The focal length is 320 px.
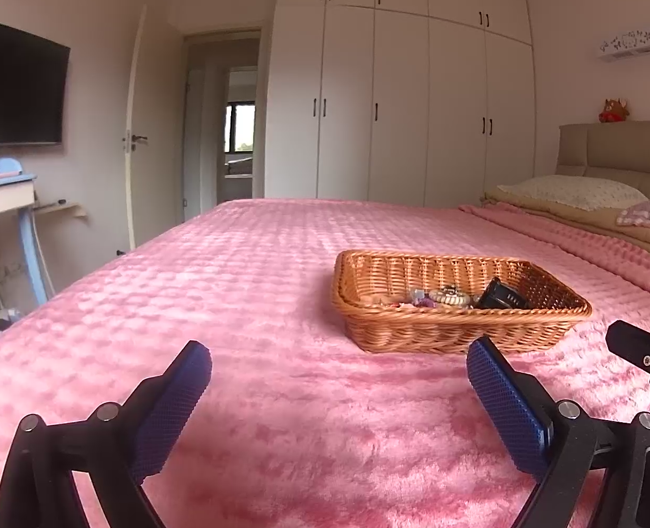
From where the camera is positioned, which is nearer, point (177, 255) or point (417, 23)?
point (177, 255)

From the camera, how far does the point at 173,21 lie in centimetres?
205.2

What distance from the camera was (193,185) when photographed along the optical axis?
12.294 feet

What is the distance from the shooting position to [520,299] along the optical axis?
1.174ft

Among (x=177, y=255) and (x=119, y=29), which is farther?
(x=119, y=29)

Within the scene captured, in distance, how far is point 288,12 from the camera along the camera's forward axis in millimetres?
1772

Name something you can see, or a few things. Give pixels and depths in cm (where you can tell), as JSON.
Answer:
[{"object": "wicker basket", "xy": [450, 332], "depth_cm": 28.7}, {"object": "beaded bracelet", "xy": [448, 295]}, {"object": "black band", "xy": [499, 297]}]

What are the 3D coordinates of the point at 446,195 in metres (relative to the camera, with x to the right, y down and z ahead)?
(0.883, -0.502, 2.217)

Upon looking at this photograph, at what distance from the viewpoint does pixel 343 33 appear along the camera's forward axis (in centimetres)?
184.0

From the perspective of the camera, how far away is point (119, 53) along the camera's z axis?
1.50m

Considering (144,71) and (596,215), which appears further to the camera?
(144,71)

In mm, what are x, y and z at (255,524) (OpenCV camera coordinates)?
(-40, 141, 130)

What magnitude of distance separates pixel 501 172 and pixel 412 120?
822 millimetres

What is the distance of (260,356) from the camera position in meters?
0.30

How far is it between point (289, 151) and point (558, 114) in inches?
79.23

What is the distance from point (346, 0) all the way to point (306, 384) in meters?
2.48

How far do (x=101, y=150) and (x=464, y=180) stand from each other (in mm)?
2531

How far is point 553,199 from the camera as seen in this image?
109.4cm
